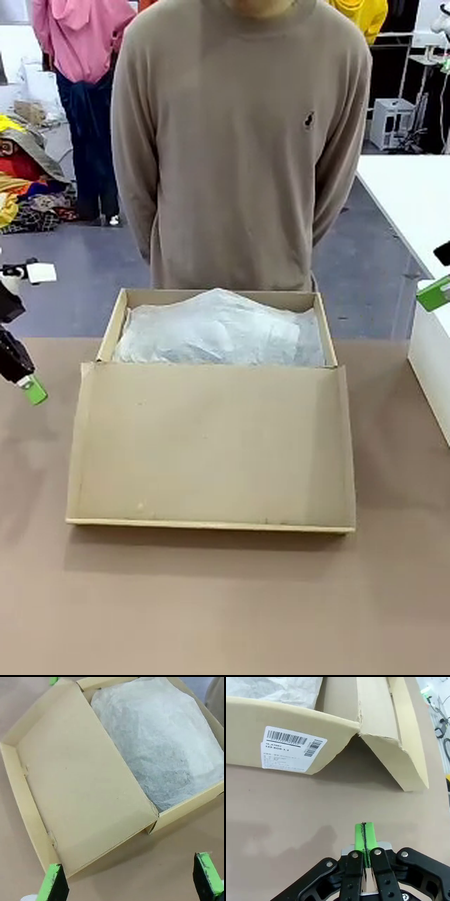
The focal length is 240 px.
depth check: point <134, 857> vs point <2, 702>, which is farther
Point <2, 702> is the more distant one.
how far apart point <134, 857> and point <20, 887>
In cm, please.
~24.4 cm
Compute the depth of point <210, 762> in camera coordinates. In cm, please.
Its depth is about 42.6 cm.
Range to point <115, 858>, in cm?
45.5 cm or so.
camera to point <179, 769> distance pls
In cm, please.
About 44.3 cm from the camera.
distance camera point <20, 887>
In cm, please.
Approximately 45.4 cm.
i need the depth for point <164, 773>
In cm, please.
About 45.6 cm from the camera.
